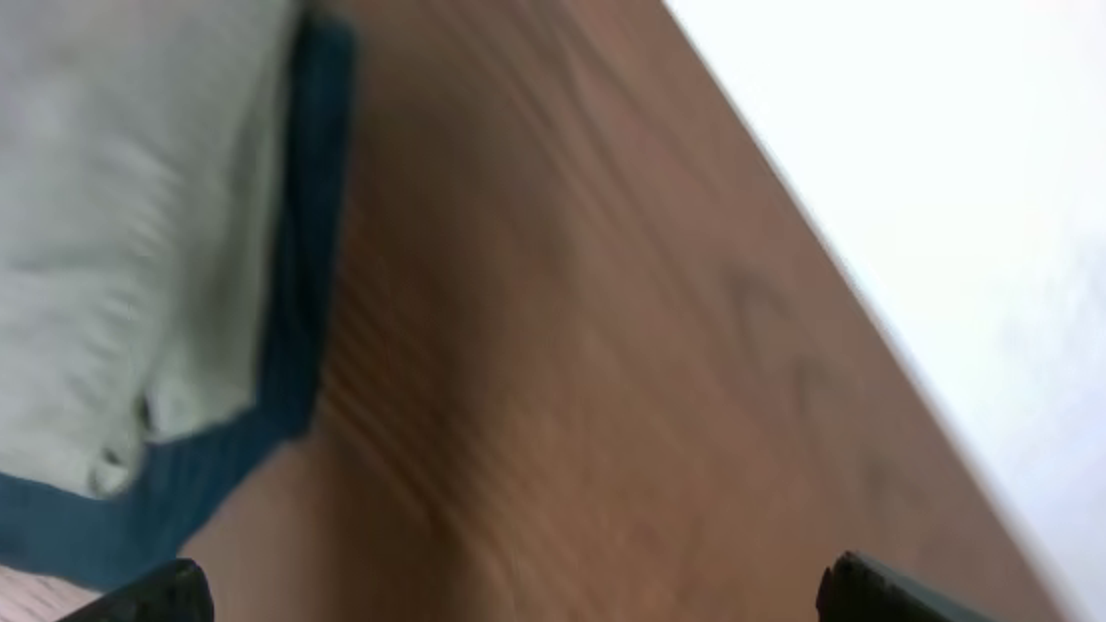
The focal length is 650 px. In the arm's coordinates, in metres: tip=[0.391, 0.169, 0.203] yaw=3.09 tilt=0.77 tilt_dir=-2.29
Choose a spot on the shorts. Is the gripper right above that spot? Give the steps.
Shorts: pixel (55, 223)
Spot straight below the gripper: (253, 489)
Gap right in the image ≈ -0.072 m
Gap up in the image ≈ 0.085 m
Image right, in the arm's axes = (cos(yaw), sin(yaw)) = (cos(3.09), sin(3.09)) = (-0.999, 0.052)
Image up, in the arm's axes = (-sin(yaw), cos(yaw)) = (-0.052, -0.999)
Move = gap right · image right + gap up · image up = -0.072 · (-0.999, 0.052) + 0.085 · (-0.052, -0.999) = (0.068, -0.089) m
Goal = tip + move = (0.391, 0.169) + (0.068, -0.089) = (0.459, 0.080) m
Distance to move = √(0.068² + (-0.089)²) = 0.112 m
Lined up (within 0.02 m)? 0.112 ≥ 0.02, so no
